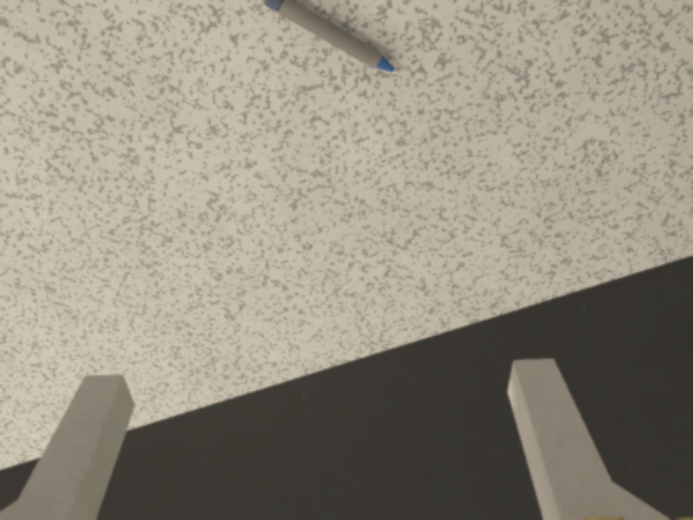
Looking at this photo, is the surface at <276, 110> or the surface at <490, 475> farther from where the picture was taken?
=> the surface at <490, 475>
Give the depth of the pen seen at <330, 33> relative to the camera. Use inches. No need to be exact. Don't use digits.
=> thirteen inches
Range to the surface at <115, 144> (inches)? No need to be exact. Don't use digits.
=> sixteen inches
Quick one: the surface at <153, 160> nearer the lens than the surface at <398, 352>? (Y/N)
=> Y
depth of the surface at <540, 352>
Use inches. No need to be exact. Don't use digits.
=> sixty-three inches
